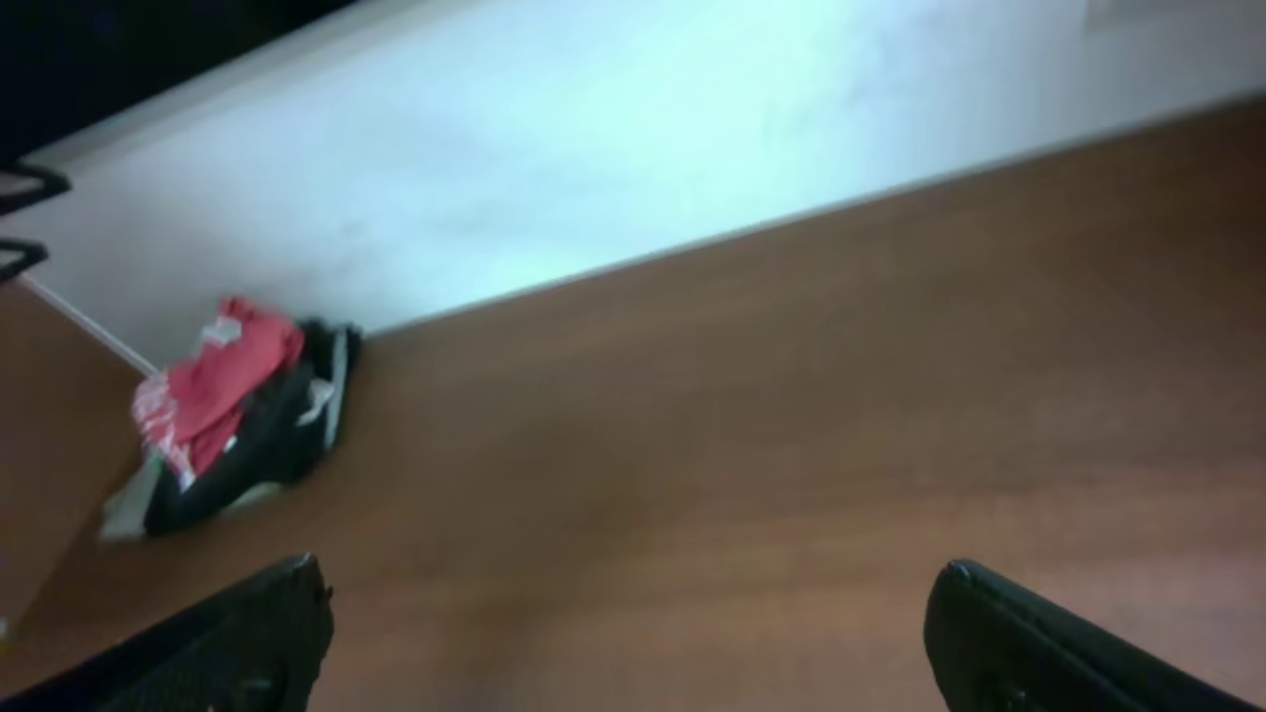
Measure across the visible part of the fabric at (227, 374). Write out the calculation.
True size ≈ 21.0 cm
Edges: (156, 446), (283, 318)
Apparent size = √((283 − 156)² + (446 − 318)²) = 180 px
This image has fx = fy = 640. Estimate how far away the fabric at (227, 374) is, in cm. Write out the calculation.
Distance = focal length × true size ÷ apparent size = 640 × 21.0 ÷ 180 = 74.7 cm
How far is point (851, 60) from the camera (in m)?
0.664
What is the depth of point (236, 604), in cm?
7.4
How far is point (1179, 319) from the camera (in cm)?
53.8
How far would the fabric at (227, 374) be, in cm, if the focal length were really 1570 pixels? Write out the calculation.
Distance = focal length × true size ÷ apparent size = 1570 × 21.0 ÷ 180 = 183.2 cm
